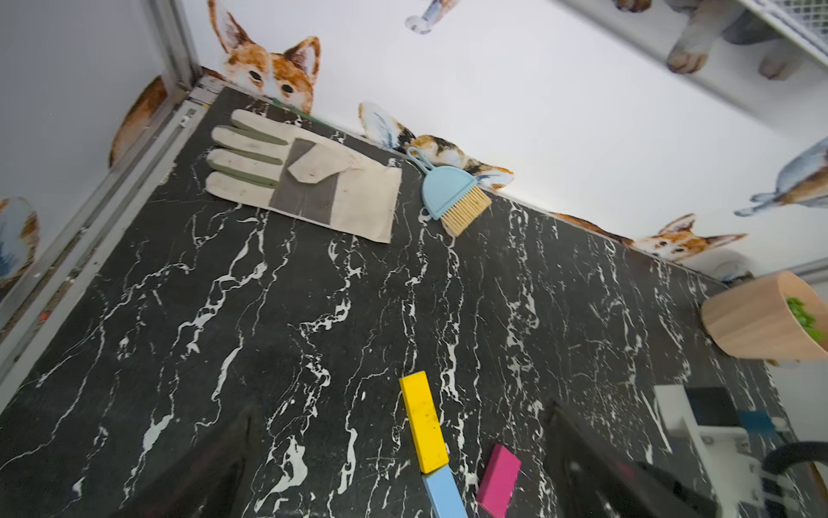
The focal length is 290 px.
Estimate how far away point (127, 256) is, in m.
0.30
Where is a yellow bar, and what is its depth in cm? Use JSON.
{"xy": [432, 456], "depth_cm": 30.9}
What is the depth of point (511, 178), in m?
0.53
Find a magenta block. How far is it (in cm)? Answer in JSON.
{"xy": [496, 490], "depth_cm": 31.6}
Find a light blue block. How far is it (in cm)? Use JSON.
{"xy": [444, 495], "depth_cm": 29.8}
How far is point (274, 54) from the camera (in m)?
0.41
